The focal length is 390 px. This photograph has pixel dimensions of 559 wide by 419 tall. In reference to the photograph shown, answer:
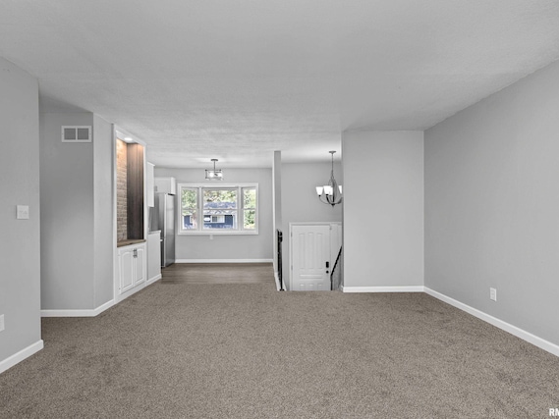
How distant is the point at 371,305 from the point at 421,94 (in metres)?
2.66

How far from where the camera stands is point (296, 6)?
2.35 metres

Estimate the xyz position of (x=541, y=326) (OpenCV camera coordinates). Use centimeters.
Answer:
(229, 102, 350)

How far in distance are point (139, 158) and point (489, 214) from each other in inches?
198

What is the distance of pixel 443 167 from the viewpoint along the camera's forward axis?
535 centimetres

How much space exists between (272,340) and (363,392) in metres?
1.27

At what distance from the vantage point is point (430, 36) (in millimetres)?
2812

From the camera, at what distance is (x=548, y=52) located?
312 cm

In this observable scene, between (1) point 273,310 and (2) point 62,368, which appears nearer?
(2) point 62,368

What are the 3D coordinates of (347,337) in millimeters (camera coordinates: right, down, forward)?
(652, 1233, 3810)

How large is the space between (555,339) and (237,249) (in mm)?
7797

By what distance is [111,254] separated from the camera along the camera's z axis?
5087mm

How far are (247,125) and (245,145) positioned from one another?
1.62 meters

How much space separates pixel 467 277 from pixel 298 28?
11.9 feet

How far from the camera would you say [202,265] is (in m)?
9.83

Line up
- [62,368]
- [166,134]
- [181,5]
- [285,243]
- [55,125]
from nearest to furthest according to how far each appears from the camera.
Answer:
[181,5]
[62,368]
[55,125]
[166,134]
[285,243]

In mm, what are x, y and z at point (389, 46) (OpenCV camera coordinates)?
(824, -1226, 2975)

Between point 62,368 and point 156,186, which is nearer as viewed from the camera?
point 62,368

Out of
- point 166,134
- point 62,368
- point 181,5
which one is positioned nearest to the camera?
point 181,5

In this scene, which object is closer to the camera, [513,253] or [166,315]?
[513,253]

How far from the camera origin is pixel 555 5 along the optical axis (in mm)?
2406

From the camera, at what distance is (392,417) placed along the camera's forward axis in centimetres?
229

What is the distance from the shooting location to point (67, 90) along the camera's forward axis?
3.85 metres
